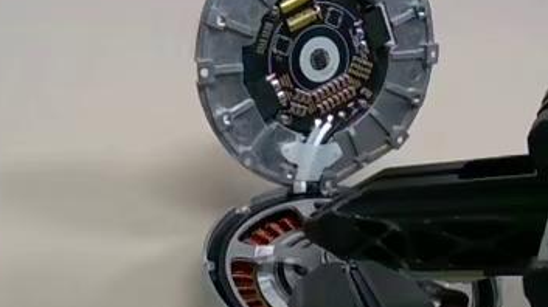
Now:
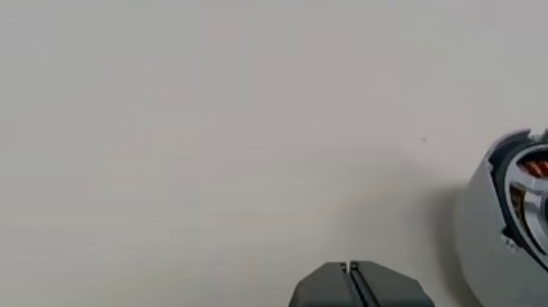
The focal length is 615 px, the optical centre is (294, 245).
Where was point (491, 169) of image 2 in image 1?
moved
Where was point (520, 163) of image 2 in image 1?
moved
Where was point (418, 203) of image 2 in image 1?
hidden
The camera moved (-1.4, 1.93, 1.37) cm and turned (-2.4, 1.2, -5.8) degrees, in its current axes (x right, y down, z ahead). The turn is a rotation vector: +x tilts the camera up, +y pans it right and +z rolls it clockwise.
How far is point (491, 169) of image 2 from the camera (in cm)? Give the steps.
In image 1: it moved, so can't triangulate
Estimated depth ≈ 18.7 cm
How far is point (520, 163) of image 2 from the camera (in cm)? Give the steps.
In image 1: it moved, so can't triangulate
Estimated depth ≈ 19.6 cm
